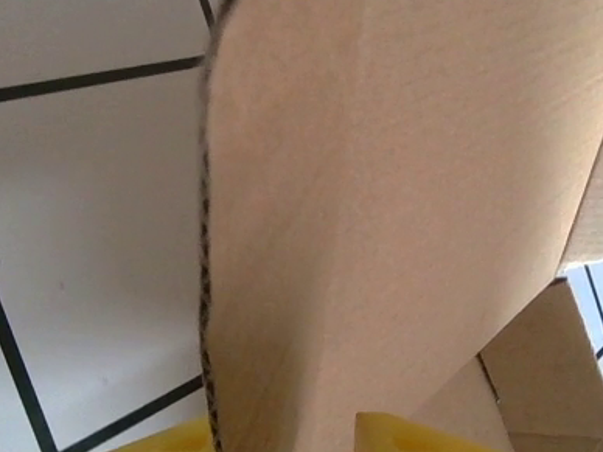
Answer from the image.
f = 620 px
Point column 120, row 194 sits 7.4 in from the camera.
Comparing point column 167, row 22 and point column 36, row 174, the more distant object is point column 167, row 22.
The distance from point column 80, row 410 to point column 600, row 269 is 12.2 in.
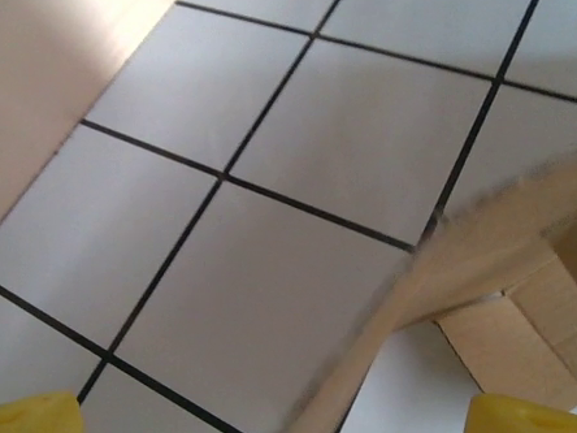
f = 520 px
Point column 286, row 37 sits 11.5 in from the camera.
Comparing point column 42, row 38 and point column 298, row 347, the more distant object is point column 42, row 38.
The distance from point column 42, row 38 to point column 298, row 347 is 7.6 in.
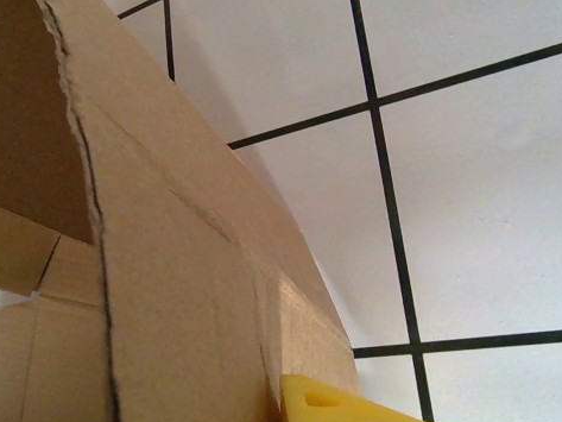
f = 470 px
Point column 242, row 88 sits 9.0 in from the camera.
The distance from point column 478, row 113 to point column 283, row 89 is 3.3 in.
